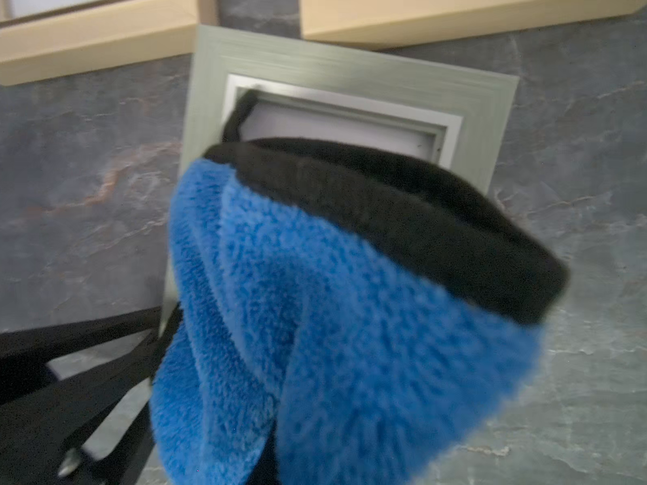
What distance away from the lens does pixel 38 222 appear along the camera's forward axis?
0.573ft

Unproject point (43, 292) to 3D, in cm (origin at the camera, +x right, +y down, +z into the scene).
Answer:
(-19.5, 3.2, 18.0)

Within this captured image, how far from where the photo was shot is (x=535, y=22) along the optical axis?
12.6 centimetres

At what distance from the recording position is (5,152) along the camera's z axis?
172 millimetres

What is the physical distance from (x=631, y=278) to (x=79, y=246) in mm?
314

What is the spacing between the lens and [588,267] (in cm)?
14.1

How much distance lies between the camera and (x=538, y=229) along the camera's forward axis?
0.141m

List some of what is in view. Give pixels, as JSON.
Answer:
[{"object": "blue microfibre cloth", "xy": [344, 335]}]

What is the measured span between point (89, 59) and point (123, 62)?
0.017 meters

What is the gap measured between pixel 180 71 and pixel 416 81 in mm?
128

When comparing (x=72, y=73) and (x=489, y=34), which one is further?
(x=72, y=73)

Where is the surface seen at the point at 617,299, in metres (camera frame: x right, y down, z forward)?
(0.145, 0.026, 0.142)

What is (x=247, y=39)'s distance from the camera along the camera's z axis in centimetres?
12.0

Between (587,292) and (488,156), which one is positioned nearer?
(488,156)

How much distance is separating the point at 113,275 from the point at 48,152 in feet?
0.281

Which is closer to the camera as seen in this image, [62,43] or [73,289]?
[62,43]

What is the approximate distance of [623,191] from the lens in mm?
135

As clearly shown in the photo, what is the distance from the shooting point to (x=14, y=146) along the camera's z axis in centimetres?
17.1
